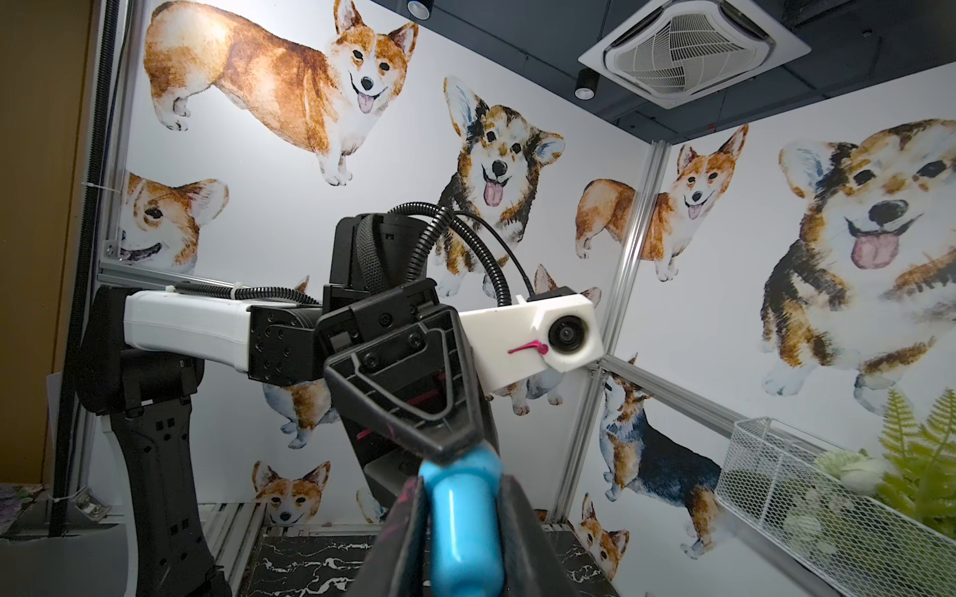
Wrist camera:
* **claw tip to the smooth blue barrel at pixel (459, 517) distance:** 0.6 inches
